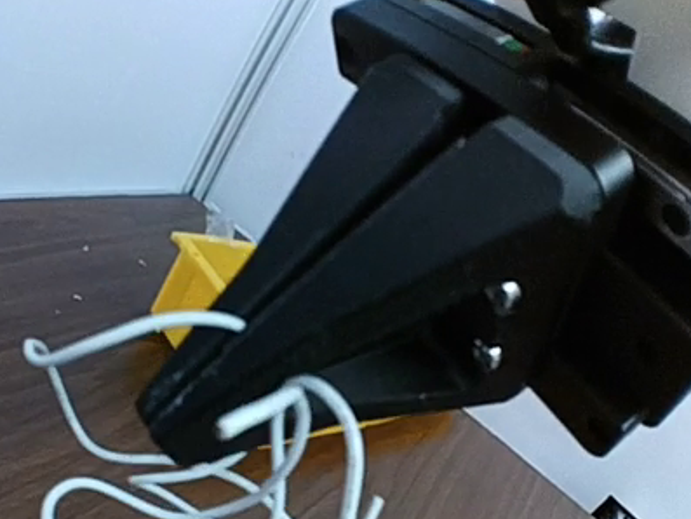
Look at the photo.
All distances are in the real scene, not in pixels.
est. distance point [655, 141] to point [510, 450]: 60.3 centimeters
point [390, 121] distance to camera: 9.8 centimeters
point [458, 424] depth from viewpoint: 61.1 centimeters
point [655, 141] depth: 9.0 centimeters
